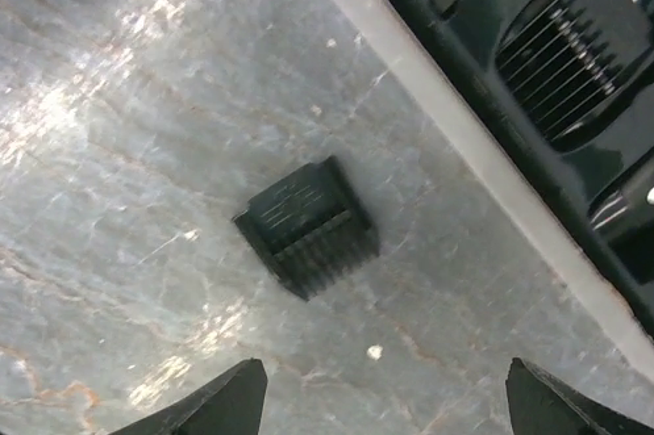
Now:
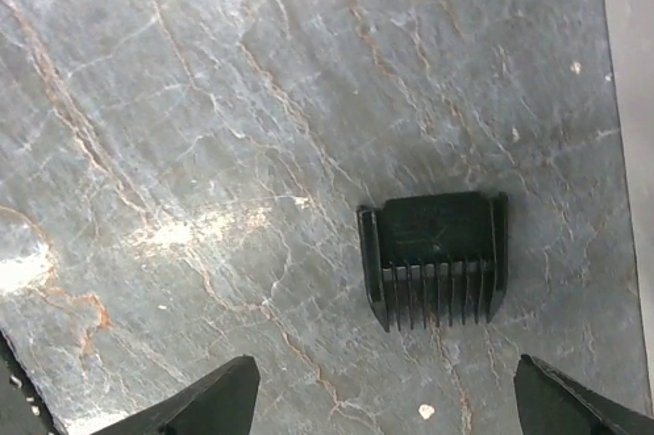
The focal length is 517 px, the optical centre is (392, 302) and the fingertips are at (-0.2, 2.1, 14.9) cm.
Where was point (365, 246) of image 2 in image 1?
[251, 242]
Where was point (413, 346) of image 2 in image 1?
[335, 303]
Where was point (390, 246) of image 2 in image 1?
[268, 233]
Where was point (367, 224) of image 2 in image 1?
[244, 225]
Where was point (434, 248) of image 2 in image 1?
[302, 218]
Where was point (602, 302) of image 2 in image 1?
[456, 200]
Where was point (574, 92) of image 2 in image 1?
[341, 60]
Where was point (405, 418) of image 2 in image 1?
[363, 365]
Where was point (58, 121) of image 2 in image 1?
out of view
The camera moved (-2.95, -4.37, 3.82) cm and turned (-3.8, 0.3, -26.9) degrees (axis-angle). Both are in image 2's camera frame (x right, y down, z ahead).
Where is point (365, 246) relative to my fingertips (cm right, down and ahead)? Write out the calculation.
Same point in image 1: (251, 242)
Lens distortion: small
Corrected for the turn = (251, 242) rotated by (3.8, -0.3, 26.9) degrees = (297, 149)
Shift in y = 149 - 246 = -97 px
Pixels from centre = 149 - 302 = -153 px
Depth = (focal length · move down - pixels from centre · move ahead) / shift = (517 · (-4.37) - (-153) · 3.82) / (-97) = (-2259.29 - (-584.46)) / (-97) = -1674.83 / (-97) = 17.3 cm
Right of the camera = (x - centre x) · depth / focal length = (365 - 392) · 17.3 / 517 = -0.9 cm
Down from the camera = (y - centre y) · depth / focal length = (246 - 302) · 17.3 / 517 = -1.9 cm
Offset = (right, down, depth) - fingertips = (-0.9, -1.9, 17.3) - (-0.2, 2.1, 14.9) = (-0.7, -4.0, 2.4) cm
If I closed now, would that point be between the fingertips? no
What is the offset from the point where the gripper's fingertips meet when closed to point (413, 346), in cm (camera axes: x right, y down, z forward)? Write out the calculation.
Same point in image 1: (335, 303)
Lens distortion: small
Corrected for the turn = (335, 303) rotated by (3.8, -0.3, 26.9) degrees = (346, 243)
Shift in y = 243 - 346 = -103 px
Pixels from centre = 243 - 302 = -59 px
Depth = (focal length · move down - pixels from centre · move ahead) / shift = (517 · (-4.37) - (-59) · 3.82) / (-103) = (-2259.29 - (-225.38)) / (-103) = -2033.91 / (-103) = 19.7 cm
Right of the camera = (x - centre x) · depth / focal length = (413 - 392) · 19.7 / 517 = 0.8 cm
Down from the camera = (y - centre y) · depth / focal length = (346 - 302) · 19.7 / 517 = 1.7 cm
Offset = (right, down, depth) - fingertips = (0.8, 1.7, 19.7) - (-0.2, 2.1, 14.9) = (1.0, -0.4, 4.8) cm
If I closed now, would that point be between the fingertips? no
